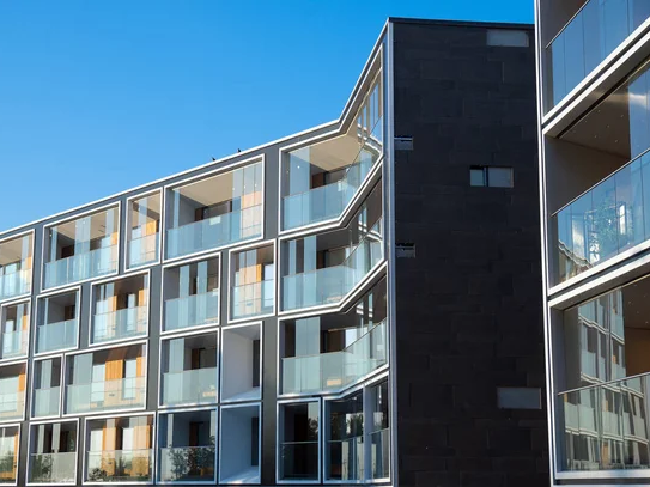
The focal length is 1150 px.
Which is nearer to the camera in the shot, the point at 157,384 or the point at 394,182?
the point at 394,182

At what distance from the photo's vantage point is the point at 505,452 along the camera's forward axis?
27.4 metres

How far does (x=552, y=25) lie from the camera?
862 inches

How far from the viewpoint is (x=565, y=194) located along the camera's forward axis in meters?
20.9

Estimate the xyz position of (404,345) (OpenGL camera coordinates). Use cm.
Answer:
(192, -247, -2793)

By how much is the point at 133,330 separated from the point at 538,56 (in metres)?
24.7

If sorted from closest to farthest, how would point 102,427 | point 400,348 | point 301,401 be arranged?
point 400,348, point 301,401, point 102,427

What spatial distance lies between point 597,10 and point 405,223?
406 inches

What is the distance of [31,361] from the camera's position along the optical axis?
46.8 meters

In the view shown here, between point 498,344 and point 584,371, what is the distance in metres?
7.97

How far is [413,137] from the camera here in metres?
29.1

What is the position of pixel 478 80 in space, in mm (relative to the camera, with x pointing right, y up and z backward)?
(3919, 4164, -29415)

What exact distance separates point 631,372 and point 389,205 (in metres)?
9.70

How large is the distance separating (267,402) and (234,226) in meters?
6.62

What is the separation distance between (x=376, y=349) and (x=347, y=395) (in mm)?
4471

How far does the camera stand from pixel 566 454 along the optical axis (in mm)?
19745

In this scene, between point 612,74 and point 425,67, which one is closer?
point 612,74

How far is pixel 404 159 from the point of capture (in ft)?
95.0

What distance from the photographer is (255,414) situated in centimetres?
3910

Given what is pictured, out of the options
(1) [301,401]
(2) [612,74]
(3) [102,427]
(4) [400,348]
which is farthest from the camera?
(3) [102,427]

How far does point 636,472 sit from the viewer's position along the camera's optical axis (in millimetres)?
16592

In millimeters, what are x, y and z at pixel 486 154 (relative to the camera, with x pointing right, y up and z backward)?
(4092, 2243, -29120)

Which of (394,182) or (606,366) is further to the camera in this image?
(394,182)
